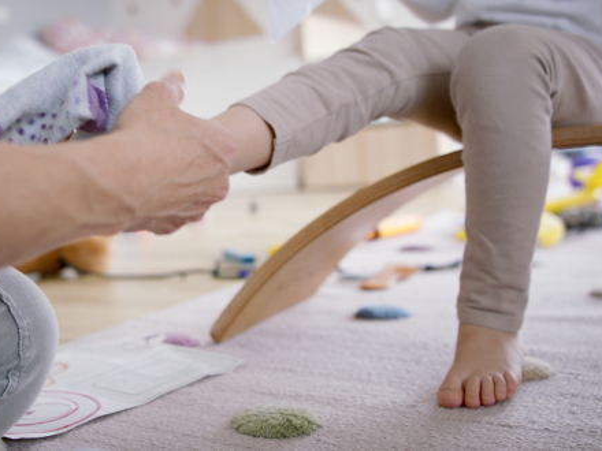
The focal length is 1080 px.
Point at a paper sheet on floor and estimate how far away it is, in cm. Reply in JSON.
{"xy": [112, 383], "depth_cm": 91.5}
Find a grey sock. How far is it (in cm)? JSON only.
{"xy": [63, 99], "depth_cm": 70.0}
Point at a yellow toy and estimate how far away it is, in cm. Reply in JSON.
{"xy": [591, 185], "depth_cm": 183.8}
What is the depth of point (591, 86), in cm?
93.6
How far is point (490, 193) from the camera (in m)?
0.864
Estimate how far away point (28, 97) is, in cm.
68.5
